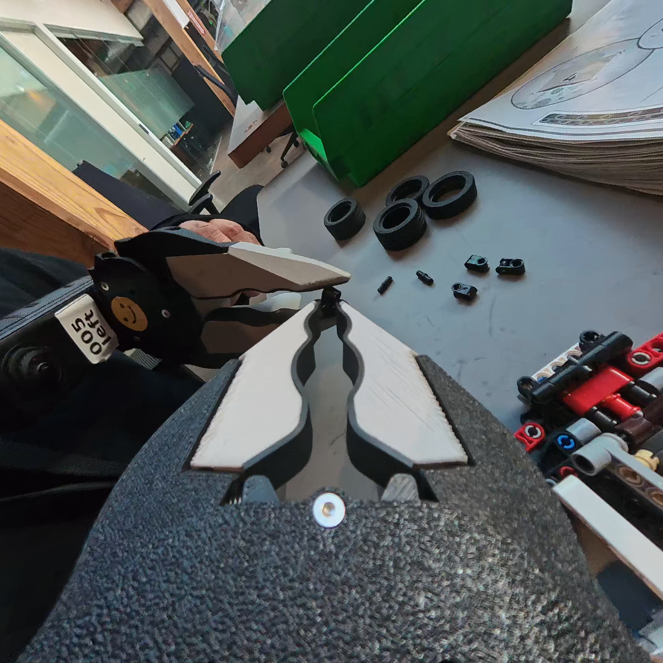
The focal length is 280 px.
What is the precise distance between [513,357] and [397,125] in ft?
0.94

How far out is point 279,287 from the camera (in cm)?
14.6

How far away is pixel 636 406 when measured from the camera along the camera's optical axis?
10.1 centimetres

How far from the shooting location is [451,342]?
181 millimetres

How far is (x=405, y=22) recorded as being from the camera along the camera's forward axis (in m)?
0.25

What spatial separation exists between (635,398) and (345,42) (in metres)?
0.53

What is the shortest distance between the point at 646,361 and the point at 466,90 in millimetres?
342

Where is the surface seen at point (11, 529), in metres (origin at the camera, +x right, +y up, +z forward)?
(-0.180, -0.112, 0.157)

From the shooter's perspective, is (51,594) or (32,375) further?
(51,594)

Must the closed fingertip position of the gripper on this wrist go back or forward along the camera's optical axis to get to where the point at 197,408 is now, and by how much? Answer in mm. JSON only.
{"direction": "back", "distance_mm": 76}

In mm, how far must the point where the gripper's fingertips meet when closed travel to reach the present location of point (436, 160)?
241

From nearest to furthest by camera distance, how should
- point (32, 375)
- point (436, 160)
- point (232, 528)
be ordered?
1. point (232, 528)
2. point (32, 375)
3. point (436, 160)

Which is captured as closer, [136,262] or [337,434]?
[136,262]

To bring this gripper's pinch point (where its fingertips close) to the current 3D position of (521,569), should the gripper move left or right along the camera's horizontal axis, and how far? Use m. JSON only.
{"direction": "right", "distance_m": 0.031}

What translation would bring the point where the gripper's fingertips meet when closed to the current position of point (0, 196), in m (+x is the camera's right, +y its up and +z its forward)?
(-0.654, 0.253, 0.397)

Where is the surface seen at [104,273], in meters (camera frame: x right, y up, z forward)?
(-0.135, 0.034, 0.165)

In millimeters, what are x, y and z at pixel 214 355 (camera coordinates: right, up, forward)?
(-79, -16, 187)

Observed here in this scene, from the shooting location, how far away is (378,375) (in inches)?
3.49

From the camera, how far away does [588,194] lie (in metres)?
0.18

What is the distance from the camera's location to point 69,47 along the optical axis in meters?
3.71

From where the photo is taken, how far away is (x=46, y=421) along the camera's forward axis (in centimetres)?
19.7

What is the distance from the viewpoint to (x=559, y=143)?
18.2cm

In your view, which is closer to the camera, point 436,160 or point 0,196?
point 436,160

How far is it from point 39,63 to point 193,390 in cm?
493.7

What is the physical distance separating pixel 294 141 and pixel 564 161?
52.5 cm

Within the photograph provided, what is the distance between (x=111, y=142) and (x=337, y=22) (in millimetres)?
4453

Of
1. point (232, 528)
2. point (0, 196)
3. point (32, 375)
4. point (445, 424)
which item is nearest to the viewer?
point (232, 528)
